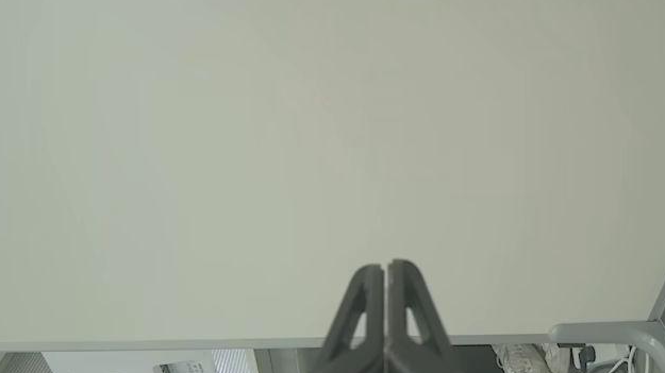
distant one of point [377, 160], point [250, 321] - point [250, 321]
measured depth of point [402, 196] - 70.9 centimetres
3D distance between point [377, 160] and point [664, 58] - 36.5 centimetres
